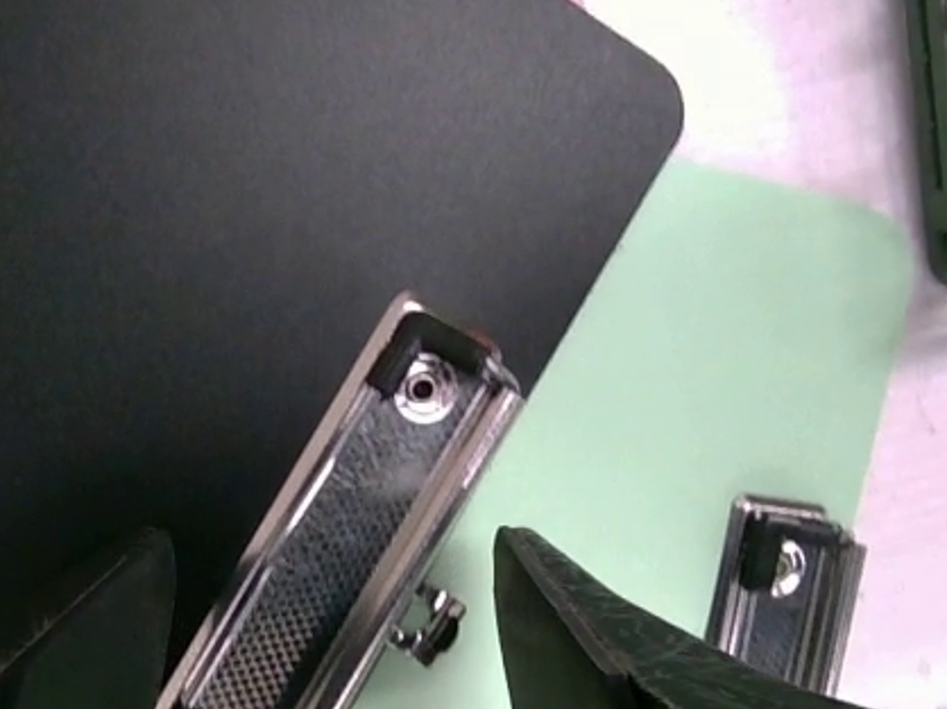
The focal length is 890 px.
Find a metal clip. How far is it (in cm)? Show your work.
Pixel: (789, 581)
Edge pixels: (719, 578), (852, 606)
Size in the image = √((852 − 719)² + (606 − 578)²) = 136 px
Actual size ≈ 2.9 cm
Distance = focal length × actual size / size in the image = 890 × 2.9 / 136 = 19.0 cm
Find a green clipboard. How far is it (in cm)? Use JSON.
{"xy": [717, 372], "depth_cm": 17.3}
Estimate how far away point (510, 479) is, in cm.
16.6
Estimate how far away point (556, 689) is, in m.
0.101
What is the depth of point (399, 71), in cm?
15.5
